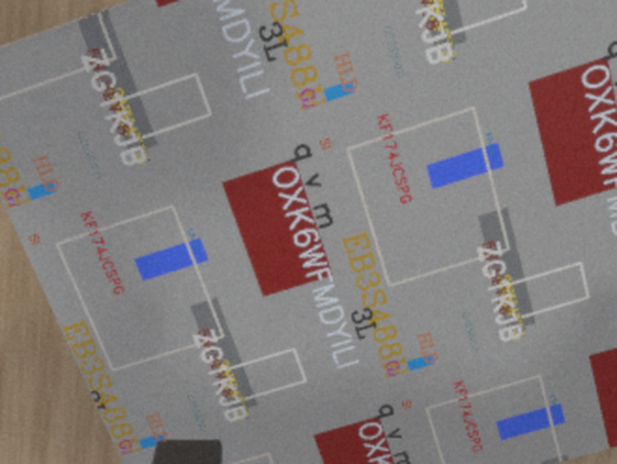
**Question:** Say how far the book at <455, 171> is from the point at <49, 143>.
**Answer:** Approx. 7.8 cm

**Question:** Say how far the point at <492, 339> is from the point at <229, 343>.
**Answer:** Approx. 5.5 cm

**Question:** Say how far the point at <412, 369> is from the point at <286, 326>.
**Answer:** Approx. 2.9 cm

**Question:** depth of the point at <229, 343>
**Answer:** Approx. 17.7 cm

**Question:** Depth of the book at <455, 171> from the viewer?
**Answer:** Approx. 16.8 cm

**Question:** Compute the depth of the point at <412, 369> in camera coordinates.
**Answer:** Approx. 18.2 cm

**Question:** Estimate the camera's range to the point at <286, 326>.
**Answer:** Approx. 17.6 cm

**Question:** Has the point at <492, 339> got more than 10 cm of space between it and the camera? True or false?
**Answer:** True

